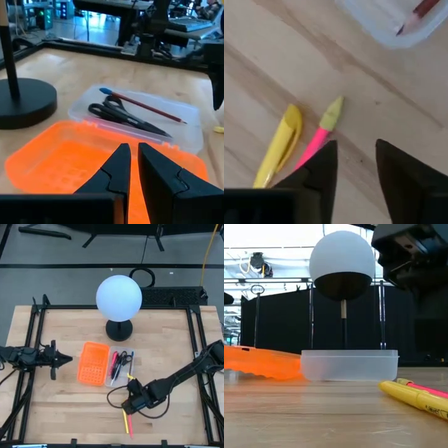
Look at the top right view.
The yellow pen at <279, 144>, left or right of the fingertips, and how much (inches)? left by 2.0
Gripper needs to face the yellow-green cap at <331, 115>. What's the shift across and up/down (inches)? left by 0.5 and up by 0.2
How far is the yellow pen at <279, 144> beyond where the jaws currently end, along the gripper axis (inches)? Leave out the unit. 1.2
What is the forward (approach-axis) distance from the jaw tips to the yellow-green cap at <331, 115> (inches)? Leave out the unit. 1.3
